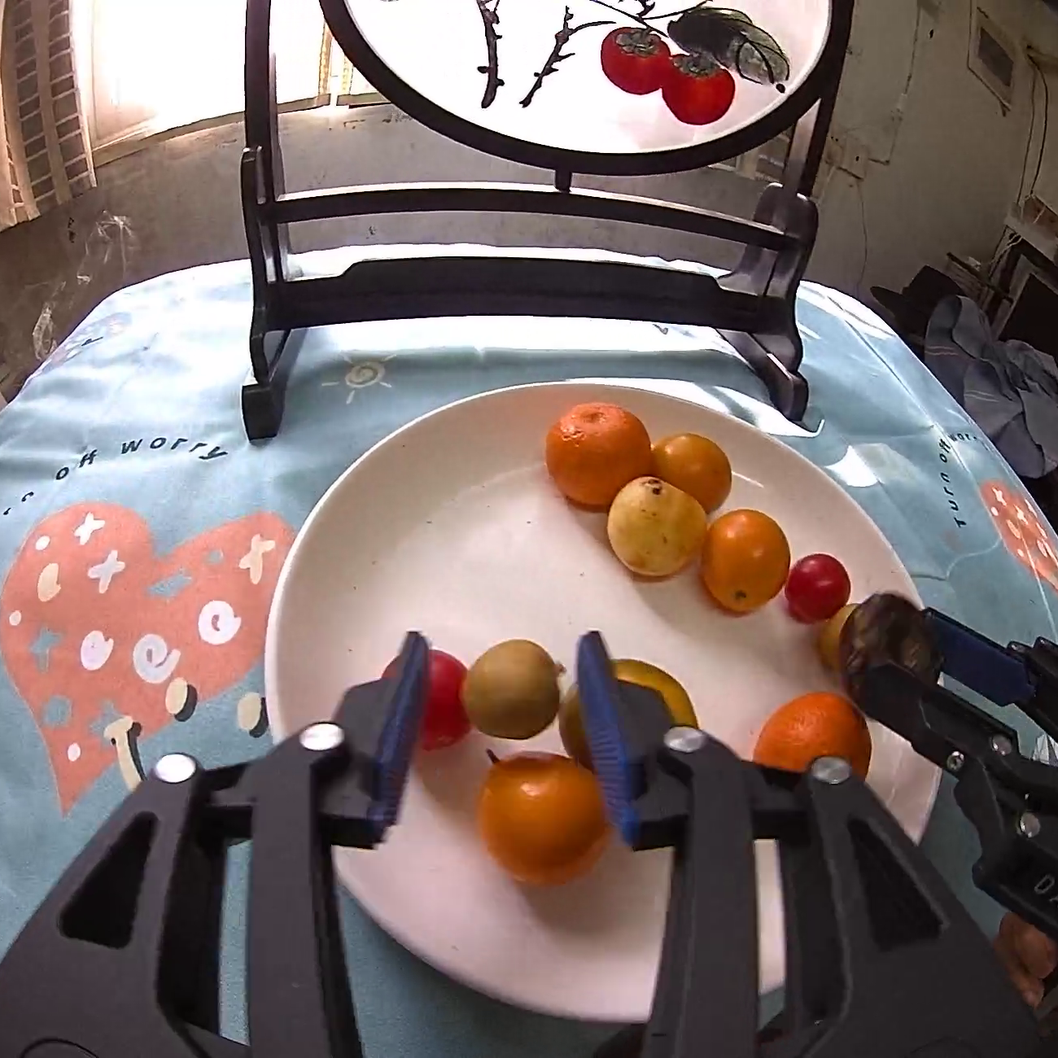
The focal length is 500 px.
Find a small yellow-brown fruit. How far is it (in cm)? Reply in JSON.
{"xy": [509, 689], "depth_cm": 10.8}
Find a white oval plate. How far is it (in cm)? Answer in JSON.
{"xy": [468, 535], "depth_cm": 20.3}
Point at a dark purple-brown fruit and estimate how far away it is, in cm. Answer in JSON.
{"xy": [886, 644], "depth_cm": 11.4}
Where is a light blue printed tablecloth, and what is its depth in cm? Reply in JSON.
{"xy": [117, 570], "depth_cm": 16.7}
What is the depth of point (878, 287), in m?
0.89
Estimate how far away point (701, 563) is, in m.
0.18
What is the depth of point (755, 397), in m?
0.31
